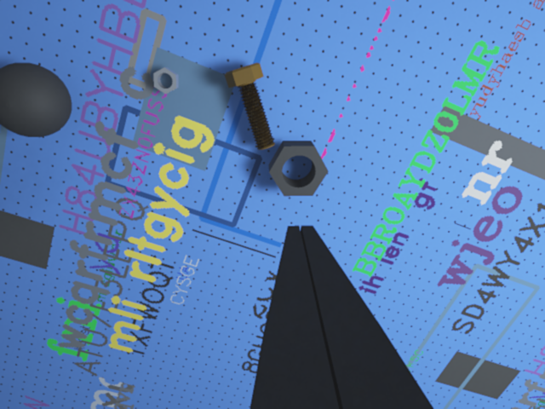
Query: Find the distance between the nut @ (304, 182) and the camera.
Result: 23.4 cm
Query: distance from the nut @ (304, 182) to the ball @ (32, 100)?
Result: 15.6 cm
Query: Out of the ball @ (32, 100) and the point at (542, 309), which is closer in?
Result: the ball @ (32, 100)
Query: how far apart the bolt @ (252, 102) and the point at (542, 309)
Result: 28.4 cm
